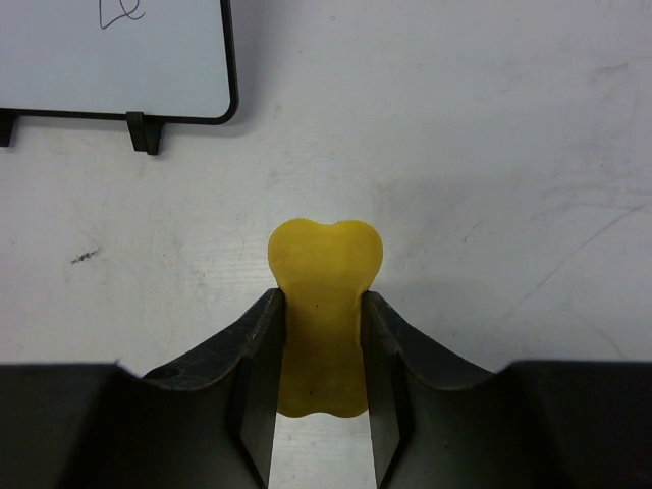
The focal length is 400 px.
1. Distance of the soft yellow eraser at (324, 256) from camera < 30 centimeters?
Yes
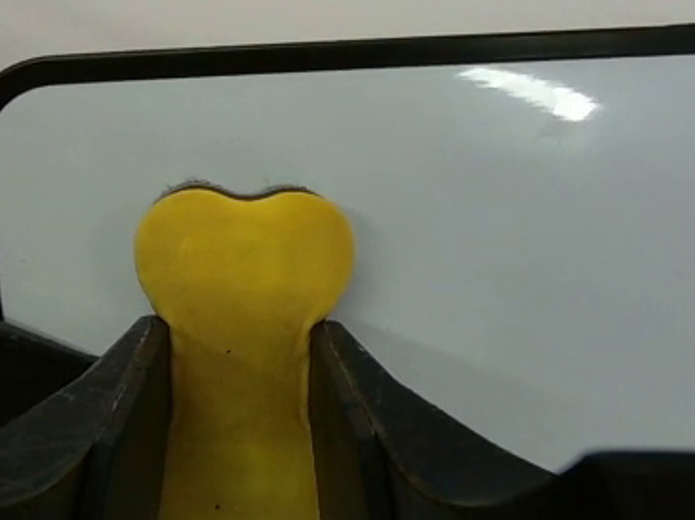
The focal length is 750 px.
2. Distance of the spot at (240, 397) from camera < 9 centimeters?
No
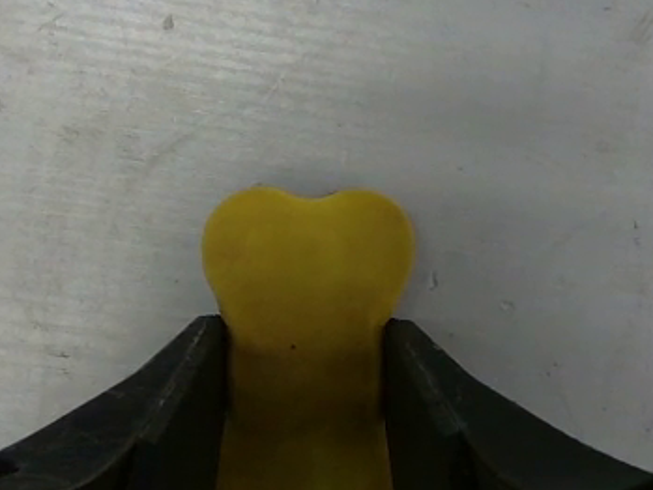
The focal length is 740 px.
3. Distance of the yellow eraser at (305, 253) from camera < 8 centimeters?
No
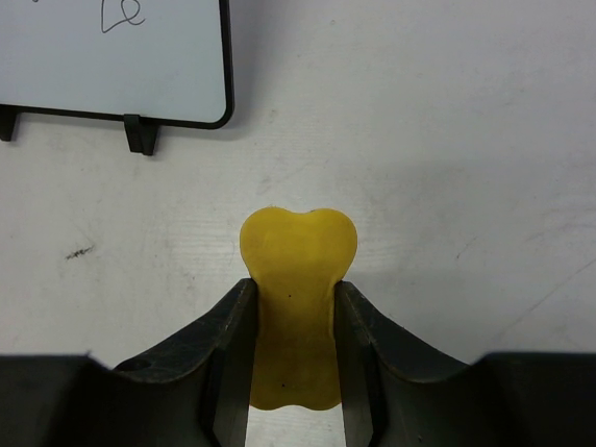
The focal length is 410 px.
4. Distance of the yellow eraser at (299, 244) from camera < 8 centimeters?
No
